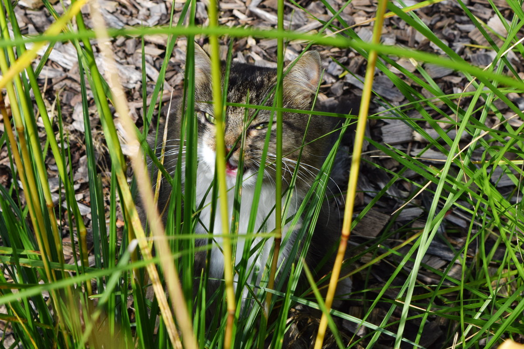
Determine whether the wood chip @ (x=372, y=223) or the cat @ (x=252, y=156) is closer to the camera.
the cat
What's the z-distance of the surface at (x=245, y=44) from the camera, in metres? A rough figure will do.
0.84 meters
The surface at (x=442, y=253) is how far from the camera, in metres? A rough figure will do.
0.69 meters
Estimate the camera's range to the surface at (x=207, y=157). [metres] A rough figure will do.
0.59 meters
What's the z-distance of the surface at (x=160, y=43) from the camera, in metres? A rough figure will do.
0.81 meters
